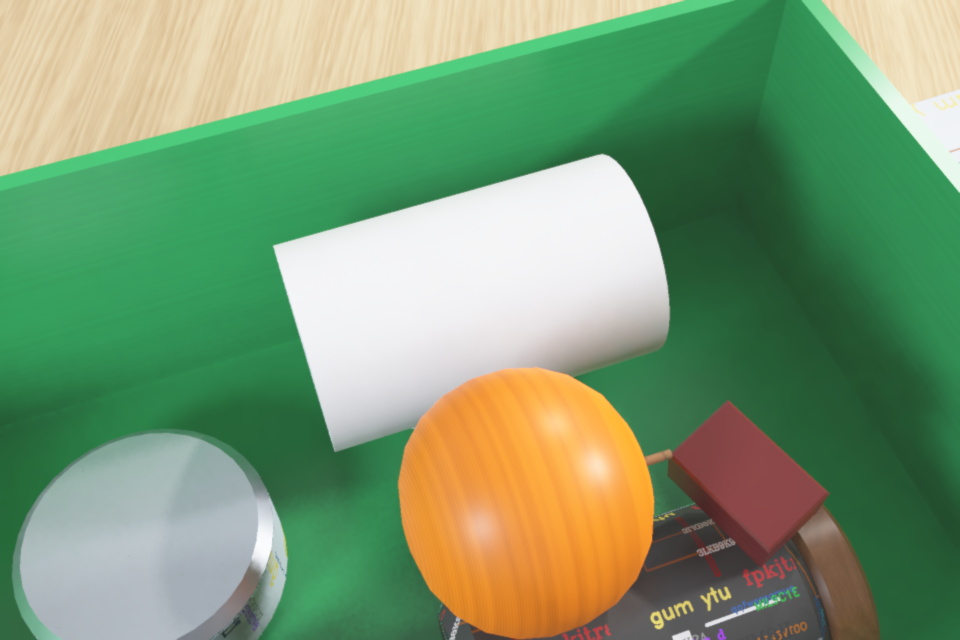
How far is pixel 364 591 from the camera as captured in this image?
0.377 m

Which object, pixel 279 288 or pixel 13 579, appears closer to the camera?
pixel 13 579

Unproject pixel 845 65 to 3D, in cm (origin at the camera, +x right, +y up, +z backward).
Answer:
(12.1, 8.4, -35.9)

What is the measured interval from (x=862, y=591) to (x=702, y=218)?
0.202 m

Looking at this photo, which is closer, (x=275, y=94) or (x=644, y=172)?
(x=644, y=172)

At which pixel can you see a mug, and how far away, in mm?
(475,293), 326 mm

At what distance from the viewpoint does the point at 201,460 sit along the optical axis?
14.56 inches

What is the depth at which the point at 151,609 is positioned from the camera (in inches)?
13.37

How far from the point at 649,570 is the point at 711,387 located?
12.8cm

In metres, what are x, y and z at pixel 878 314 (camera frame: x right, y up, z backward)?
(0.141, 0.002, -0.385)

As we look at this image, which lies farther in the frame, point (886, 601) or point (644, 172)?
point (644, 172)

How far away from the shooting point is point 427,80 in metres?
0.356

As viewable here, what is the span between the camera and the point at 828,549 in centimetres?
31.2

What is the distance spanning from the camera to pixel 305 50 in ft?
1.797

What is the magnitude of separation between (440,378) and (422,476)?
0.066 meters

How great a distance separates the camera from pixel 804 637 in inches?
11.90

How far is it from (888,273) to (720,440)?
114 mm

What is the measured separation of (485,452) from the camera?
10.21 inches
